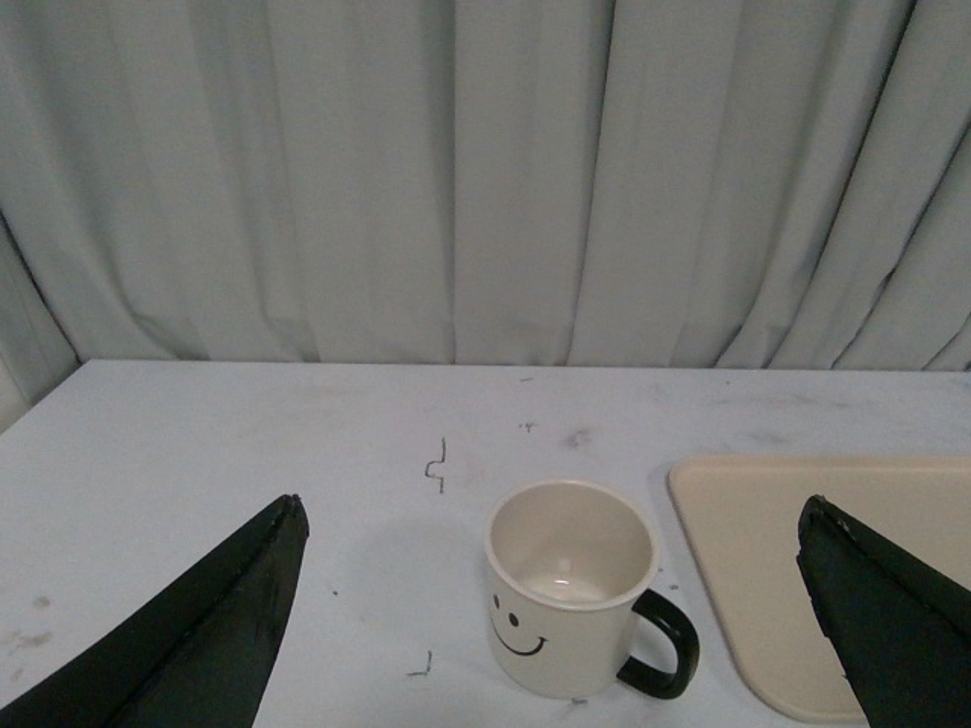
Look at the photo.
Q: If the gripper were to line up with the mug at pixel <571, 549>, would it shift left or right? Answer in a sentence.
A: To line up with the mug at pixel <571, 549>, the gripper must shift right.
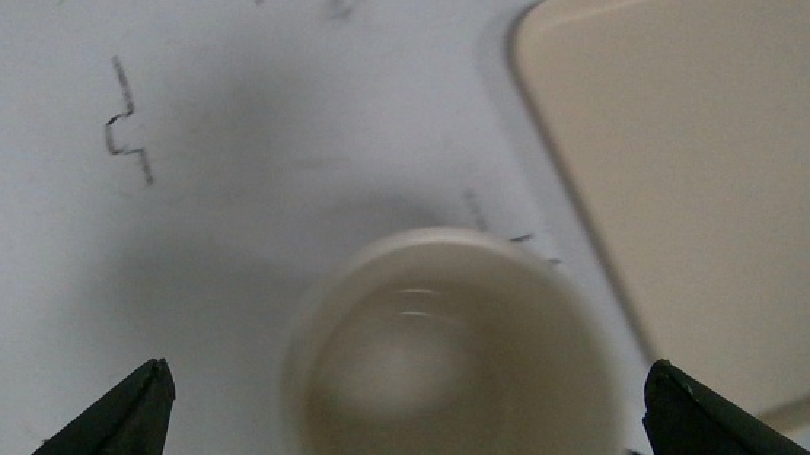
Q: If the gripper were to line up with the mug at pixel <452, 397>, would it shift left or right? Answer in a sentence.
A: To line up with the mug at pixel <452, 397>, the gripper must shift right.
